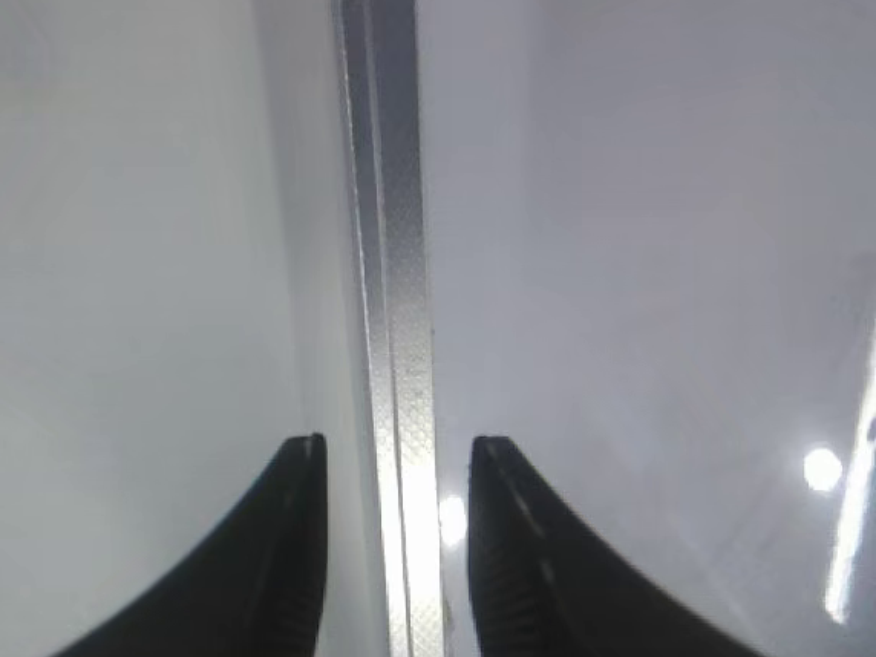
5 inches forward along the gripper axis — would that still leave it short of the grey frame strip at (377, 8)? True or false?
false
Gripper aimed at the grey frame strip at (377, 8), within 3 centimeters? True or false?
false
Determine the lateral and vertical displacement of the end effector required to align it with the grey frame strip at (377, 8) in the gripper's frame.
0.2 inches to the left, 2.8 inches up
